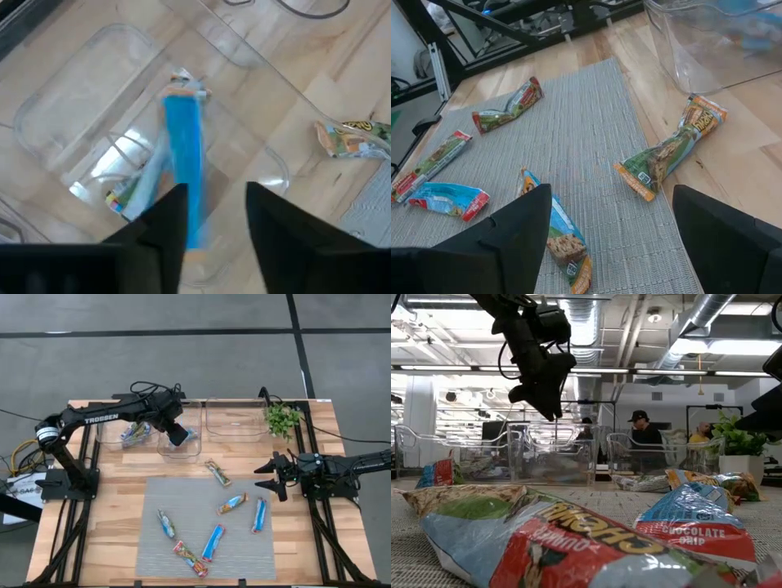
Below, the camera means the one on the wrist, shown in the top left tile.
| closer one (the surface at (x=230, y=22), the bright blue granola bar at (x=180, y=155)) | bright blue granola bar at (x=180, y=155) |
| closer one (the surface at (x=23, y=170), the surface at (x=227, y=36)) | surface at (x=23, y=170) |
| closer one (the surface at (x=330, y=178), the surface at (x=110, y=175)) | surface at (x=110, y=175) |
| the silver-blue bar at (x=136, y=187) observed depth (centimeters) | 23.1 |
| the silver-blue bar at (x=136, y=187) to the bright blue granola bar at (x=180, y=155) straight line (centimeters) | 4.9 |
